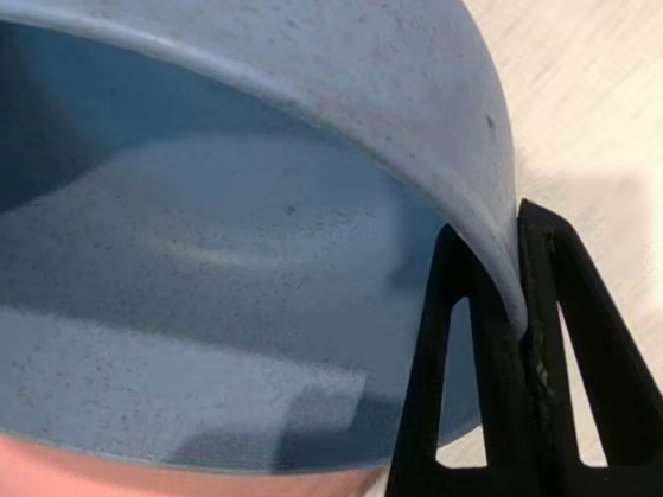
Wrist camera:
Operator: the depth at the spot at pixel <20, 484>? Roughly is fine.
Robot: 28 centimeters
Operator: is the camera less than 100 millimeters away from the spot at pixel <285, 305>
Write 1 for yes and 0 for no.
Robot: 0
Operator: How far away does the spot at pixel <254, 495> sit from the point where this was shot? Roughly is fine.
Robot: 27 centimeters
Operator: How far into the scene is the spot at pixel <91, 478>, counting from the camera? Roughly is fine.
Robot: 28 centimeters
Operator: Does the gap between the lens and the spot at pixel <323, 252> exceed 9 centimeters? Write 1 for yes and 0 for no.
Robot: 1
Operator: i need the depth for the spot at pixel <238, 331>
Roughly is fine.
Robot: 20 centimeters
